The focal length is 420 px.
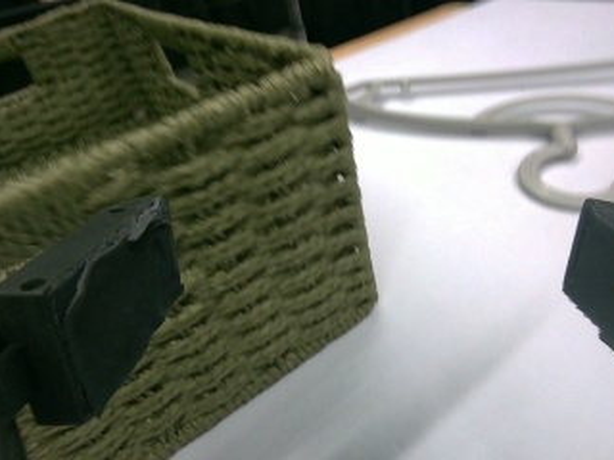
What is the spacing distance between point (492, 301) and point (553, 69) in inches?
11.80

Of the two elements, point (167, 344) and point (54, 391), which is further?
point (167, 344)

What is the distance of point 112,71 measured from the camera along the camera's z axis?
432 mm

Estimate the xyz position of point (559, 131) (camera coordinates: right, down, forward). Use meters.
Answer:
(0.182, -0.072, 0.286)

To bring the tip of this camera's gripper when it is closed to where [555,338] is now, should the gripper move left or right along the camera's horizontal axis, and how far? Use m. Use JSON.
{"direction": "right", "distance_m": 0.087}

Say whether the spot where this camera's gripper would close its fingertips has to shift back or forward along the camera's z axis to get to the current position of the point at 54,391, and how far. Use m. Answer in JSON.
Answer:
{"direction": "back", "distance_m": 0.046}

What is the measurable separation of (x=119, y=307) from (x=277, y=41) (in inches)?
4.57

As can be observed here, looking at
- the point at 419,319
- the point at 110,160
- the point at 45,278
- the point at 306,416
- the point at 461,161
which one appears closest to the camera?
the point at 45,278

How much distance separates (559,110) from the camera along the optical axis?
319mm

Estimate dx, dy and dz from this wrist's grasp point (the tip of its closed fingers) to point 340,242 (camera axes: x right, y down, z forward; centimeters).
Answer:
(-0.5, 0.3, 5.7)

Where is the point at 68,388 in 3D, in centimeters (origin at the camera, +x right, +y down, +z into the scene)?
(-3.5, 2.3, 6.4)

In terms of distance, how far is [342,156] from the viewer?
14.8 cm

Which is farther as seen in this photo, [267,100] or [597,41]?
[597,41]

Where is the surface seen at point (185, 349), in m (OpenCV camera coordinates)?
(-0.042, 0.041, 0.147)

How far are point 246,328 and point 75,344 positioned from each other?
0.098m

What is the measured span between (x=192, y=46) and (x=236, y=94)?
0.129 meters

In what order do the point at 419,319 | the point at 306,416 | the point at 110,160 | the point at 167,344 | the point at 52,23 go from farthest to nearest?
1. the point at 52,23
2. the point at 419,319
3. the point at 306,416
4. the point at 167,344
5. the point at 110,160

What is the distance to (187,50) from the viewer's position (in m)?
0.240

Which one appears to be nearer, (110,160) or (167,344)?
(110,160)

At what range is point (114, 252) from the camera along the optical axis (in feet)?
0.238

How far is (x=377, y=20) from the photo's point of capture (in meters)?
2.468

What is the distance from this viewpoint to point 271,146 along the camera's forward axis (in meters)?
0.131

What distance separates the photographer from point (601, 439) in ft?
0.446

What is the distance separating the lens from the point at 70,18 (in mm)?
401

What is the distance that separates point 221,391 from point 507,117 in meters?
0.297

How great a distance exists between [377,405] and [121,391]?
0.306 ft

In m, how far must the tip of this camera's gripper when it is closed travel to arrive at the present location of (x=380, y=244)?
0.131
